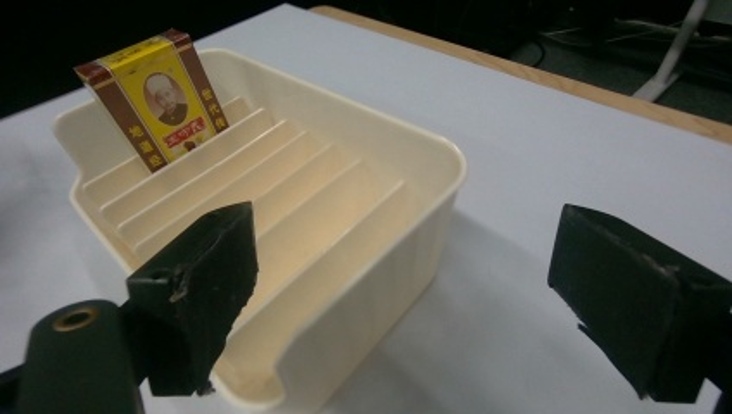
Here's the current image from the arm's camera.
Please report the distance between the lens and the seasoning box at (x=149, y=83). Maybe 20.9 centimetres.
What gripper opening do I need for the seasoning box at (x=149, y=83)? About 5.6 centimetres across.
